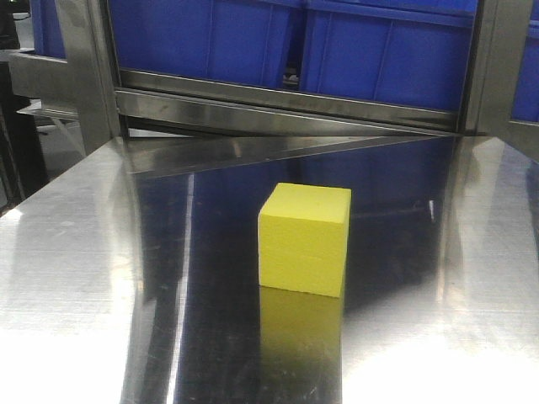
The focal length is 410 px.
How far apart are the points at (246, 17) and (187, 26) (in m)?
0.104
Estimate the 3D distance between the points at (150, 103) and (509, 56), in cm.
56.0
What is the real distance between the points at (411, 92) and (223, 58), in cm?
34.0
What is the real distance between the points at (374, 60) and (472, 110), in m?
0.182
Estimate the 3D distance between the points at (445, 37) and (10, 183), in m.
1.586
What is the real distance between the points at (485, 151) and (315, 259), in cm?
51.3
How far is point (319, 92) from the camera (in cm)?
73.0
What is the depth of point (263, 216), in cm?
29.0
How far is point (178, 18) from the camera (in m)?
0.720
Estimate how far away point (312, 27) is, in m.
0.706
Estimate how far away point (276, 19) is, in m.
0.717
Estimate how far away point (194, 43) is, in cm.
73.6
